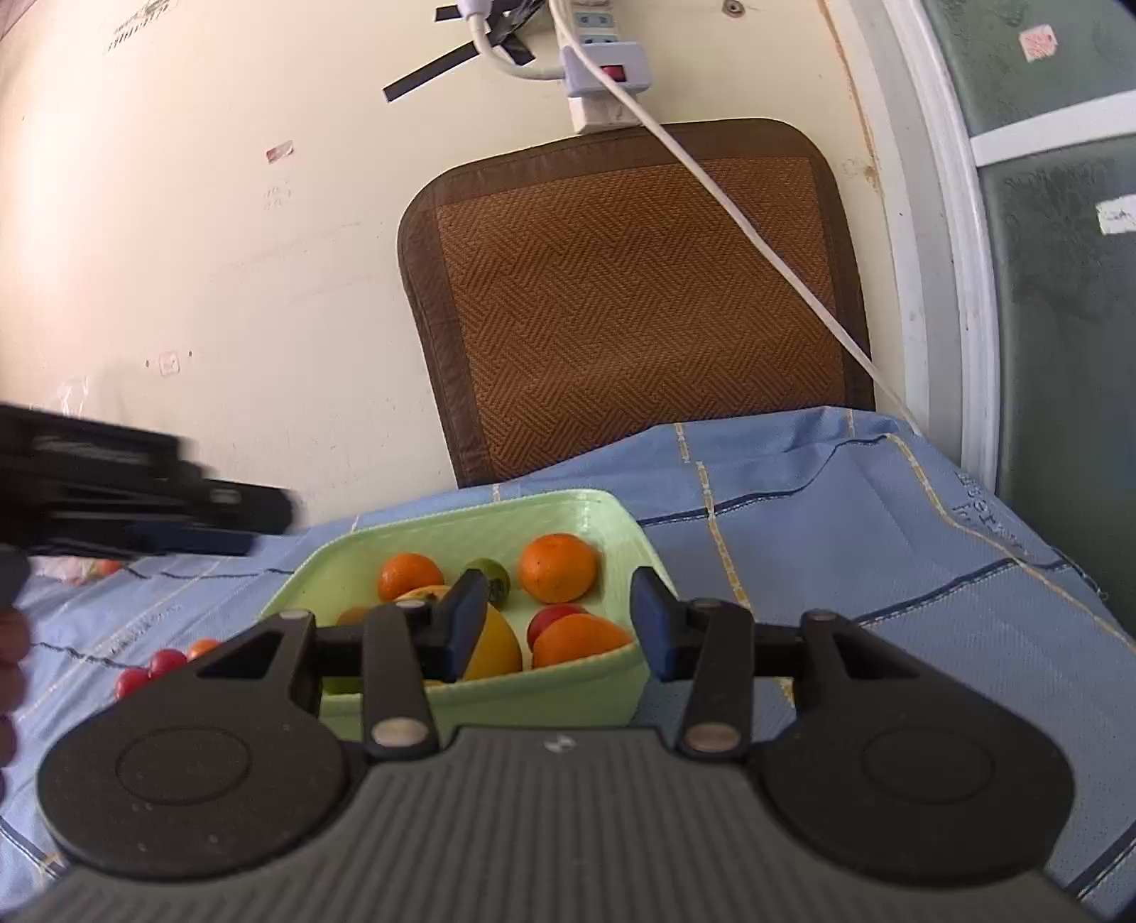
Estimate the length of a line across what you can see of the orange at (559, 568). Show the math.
True size ≈ 4.3 cm
Edge pixels: (517, 568), (596, 568)
Size in the image = 596 − 517 = 79 px
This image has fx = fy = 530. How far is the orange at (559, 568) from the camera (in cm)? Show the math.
Distance = focal length × true size ÷ size in the image = 530 × 4.3 ÷ 79 = 28.8 cm
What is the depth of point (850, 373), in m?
0.431
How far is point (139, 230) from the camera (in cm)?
44.3
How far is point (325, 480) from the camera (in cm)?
51.2
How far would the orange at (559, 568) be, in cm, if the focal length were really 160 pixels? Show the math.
Distance = focal length × true size ÷ size in the image = 160 × 4.3 ÷ 79 = 8.7 cm
